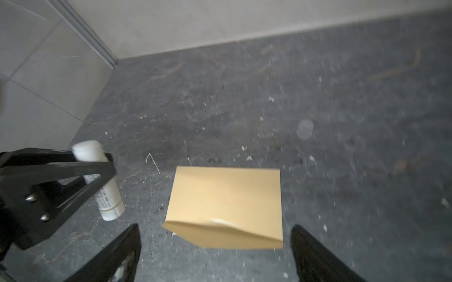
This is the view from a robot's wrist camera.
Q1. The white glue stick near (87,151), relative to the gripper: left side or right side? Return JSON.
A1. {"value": "left"}

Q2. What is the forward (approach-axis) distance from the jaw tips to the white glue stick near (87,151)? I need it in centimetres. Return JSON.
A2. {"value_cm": 8.2}

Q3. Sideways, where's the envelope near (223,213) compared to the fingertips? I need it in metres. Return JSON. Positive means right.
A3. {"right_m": 0.017}

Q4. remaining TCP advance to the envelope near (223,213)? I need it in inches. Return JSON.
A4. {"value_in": 5.6}

